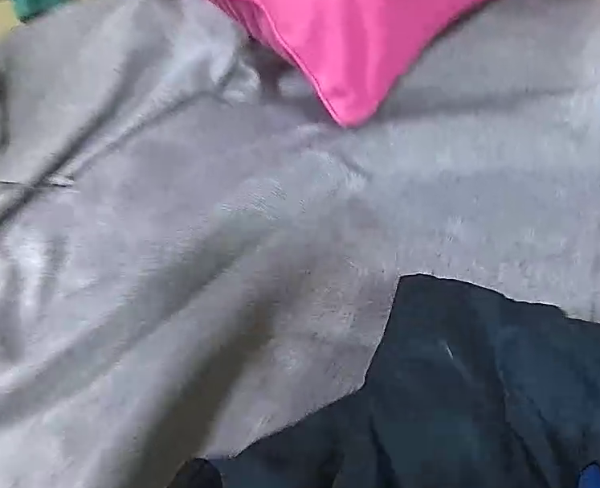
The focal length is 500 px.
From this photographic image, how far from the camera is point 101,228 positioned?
287 millimetres

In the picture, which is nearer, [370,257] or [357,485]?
[357,485]

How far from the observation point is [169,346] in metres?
0.214

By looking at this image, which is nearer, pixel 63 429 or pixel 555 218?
pixel 63 429

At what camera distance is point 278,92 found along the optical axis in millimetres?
400

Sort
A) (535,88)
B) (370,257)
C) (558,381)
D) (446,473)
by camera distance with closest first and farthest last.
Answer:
1. (446,473)
2. (558,381)
3. (370,257)
4. (535,88)

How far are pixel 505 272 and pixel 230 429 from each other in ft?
0.514

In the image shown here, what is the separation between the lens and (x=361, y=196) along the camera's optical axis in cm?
27.6

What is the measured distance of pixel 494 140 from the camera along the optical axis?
0.318 meters

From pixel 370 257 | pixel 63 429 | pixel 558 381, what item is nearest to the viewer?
pixel 558 381

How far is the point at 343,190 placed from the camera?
27.8 cm

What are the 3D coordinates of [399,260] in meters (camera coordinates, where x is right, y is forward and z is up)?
(0.050, 0.246, -0.008)

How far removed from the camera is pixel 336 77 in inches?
11.25

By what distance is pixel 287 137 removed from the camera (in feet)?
1.075

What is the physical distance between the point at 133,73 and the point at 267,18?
139mm

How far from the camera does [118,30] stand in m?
0.379

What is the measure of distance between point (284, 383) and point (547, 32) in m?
0.366

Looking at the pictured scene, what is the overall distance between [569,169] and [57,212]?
350 mm

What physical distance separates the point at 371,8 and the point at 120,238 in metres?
0.197

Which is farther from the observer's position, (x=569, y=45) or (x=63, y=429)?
(x=569, y=45)

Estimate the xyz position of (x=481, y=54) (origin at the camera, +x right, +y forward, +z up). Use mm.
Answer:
(142, 372, 163)

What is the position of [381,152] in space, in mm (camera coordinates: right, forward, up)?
(48, 295, 56)

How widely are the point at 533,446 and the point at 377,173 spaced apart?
195 millimetres
